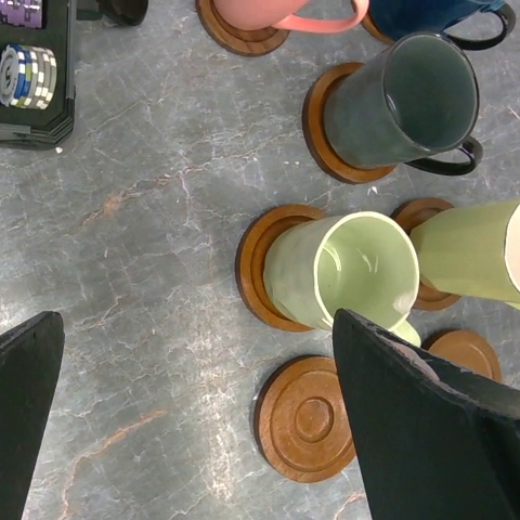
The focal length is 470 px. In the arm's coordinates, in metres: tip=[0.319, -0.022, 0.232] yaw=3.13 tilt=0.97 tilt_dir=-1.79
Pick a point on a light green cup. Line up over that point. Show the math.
Light green cup: at (341, 260)
Going straight down, the gripper lands at: (112, 300)
Error right in the picture ≈ 0.190 m
Error up in the picture ≈ 0.032 m
Picture right, in the arm's axes = (cos(yaw), sin(yaw)) = (cos(3.13), sin(3.13)) = (-1.000, 0.012)
Picture up, in the arm's axes = (-sin(yaw), cos(yaw)) = (-0.012, -1.000)
Move = error right × picture right + error up × picture up = 0.190 × (-1.000, 0.012) + 0.032 × (-0.012, -1.000) = (-0.190, -0.030) m
Target = tip + move = (0.319, -0.022) + (-0.190, -0.030) = (0.129, -0.052) m
Distance to move = √((-0.190)² + (-0.030)²) = 0.192 m
Lined up already (within 0.02 m)? 0.192 ≥ 0.02, so no
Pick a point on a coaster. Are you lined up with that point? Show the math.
Coaster: at (300, 416)
Going straight down, the gripper lands at: (112, 300)
Error right in the picture ≈ 0.162 m
Error up in the picture ≈ -0.102 m
Picture right, in the arm's axes = (cos(yaw), sin(yaw)) = (cos(3.13), sin(3.13)) = (-1.000, 0.012)
Picture up, in the arm's axes = (-sin(yaw), cos(yaw)) = (-0.012, -1.000)
Move = error right × picture right + error up × picture up = 0.162 × (-1.000, 0.012) + (-0.102) × (-0.012, -1.000) = (-0.161, 0.104) m
Target = tip + move = (0.319, -0.022) + (-0.161, 0.104) = (0.158, 0.082) m
Distance to move = √((-0.161)² + 0.104²) = 0.192 m
Lined up (within 0.02 m)? 0.192 ≥ 0.02, so no
